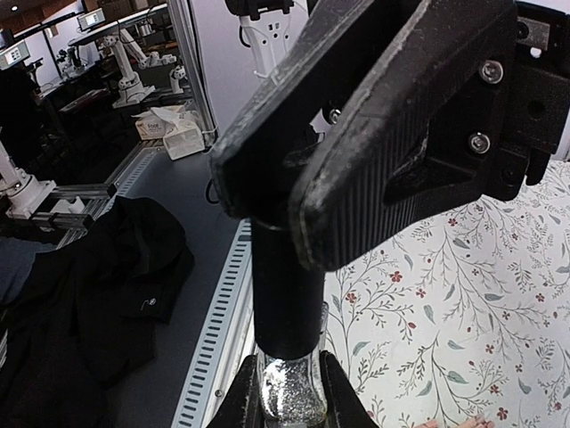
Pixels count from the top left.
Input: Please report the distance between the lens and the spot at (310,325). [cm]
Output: 6.0 centimeters
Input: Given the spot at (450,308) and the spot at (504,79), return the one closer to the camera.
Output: The spot at (504,79)
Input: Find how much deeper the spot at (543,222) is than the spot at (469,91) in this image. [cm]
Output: 37.5 centimeters
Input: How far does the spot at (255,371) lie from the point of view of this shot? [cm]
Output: 7.5 centimeters
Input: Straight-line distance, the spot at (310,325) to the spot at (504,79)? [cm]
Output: 8.0 centimeters
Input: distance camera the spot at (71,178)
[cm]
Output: 242.2 centimeters
